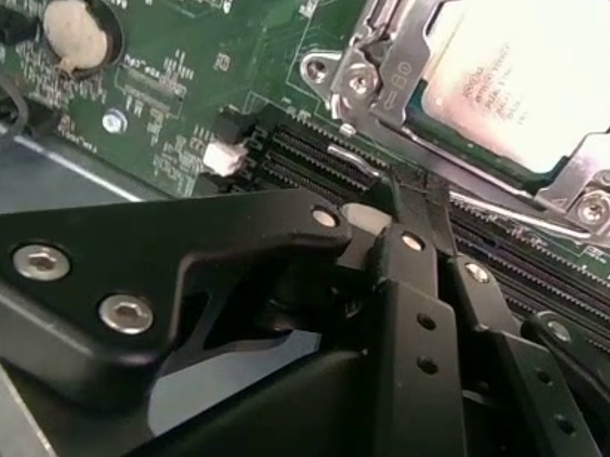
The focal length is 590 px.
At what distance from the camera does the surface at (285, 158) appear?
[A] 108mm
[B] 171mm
B
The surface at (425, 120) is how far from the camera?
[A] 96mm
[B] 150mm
B
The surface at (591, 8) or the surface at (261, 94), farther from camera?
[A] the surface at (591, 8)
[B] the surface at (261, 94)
B
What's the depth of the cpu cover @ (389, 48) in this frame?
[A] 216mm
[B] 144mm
B
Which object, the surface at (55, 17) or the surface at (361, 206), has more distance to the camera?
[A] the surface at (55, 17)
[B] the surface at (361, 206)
A
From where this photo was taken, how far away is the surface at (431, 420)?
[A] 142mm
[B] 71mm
B
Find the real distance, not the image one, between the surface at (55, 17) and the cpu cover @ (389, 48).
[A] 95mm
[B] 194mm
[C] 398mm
A
